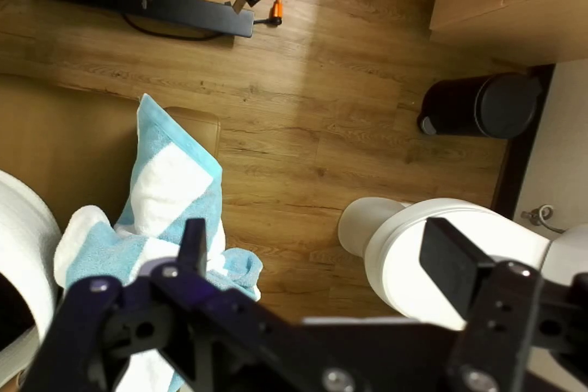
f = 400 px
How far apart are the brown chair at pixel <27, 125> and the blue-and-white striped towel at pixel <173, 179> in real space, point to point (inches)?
Approx. 14.3in

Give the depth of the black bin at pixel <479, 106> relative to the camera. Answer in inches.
Approx. 47.4in

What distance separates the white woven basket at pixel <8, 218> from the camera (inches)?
Approx. 24.3in

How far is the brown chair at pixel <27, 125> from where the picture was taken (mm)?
Approx. 784mm

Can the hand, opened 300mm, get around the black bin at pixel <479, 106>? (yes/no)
Yes

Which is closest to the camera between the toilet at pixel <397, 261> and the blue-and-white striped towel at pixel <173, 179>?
The blue-and-white striped towel

